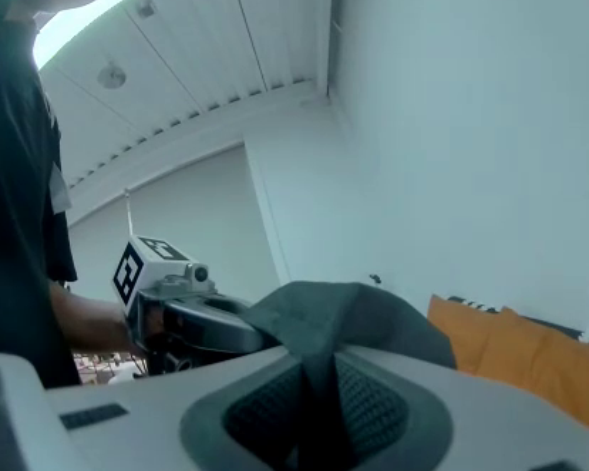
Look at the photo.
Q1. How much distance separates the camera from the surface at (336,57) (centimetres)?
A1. That's 153.1 centimetres.

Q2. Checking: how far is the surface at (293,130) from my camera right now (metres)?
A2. I'd estimate 1.946 metres.

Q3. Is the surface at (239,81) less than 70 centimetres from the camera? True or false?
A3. False.

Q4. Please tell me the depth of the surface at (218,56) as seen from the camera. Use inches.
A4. About 54.3 inches.

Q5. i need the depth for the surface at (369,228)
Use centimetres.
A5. Roughly 176.5 centimetres.

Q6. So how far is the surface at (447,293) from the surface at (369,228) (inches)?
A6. They're about 35.9 inches apart.

